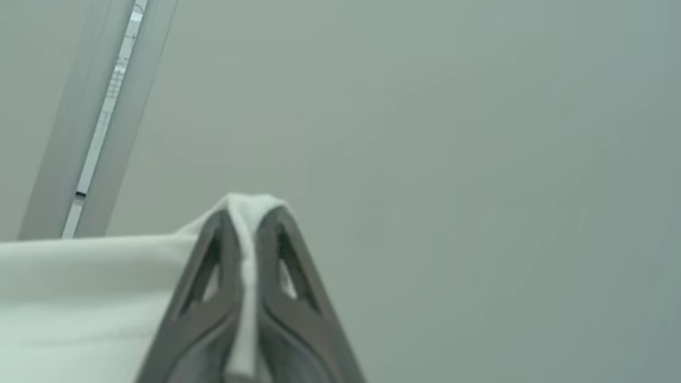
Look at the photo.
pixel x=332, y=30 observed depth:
52 cm.
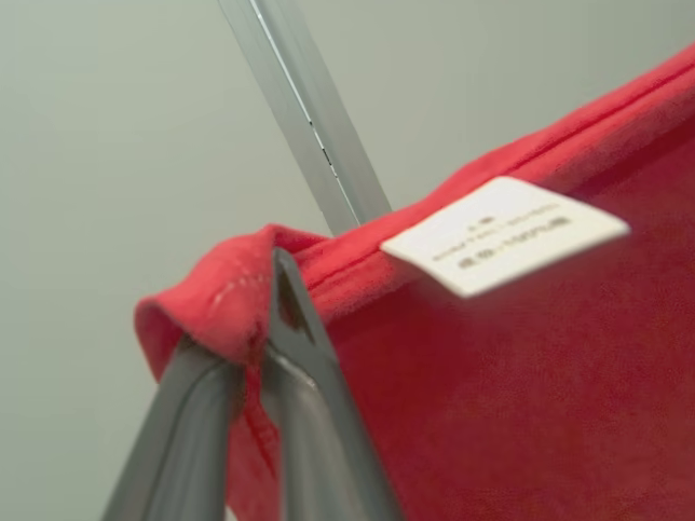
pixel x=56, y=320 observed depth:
45 cm.
